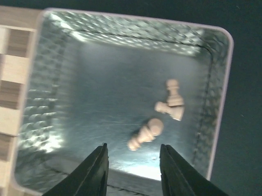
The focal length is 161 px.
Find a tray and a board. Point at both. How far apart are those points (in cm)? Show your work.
Tray: at (213, 102), depth ≈ 14.1 cm
Board: at (10, 94), depth ≈ 17.5 cm
Gap across the image ≈ 20.6 cm
Depth gap = 17.5 − 14.1 = 3.4 cm
Straight-line distance = √(gap across the image² + depth gap²) = √(20.6² + 3.4²) = 20.9 cm
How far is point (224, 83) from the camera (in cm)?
12.4
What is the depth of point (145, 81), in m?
0.18
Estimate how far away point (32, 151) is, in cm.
16.8
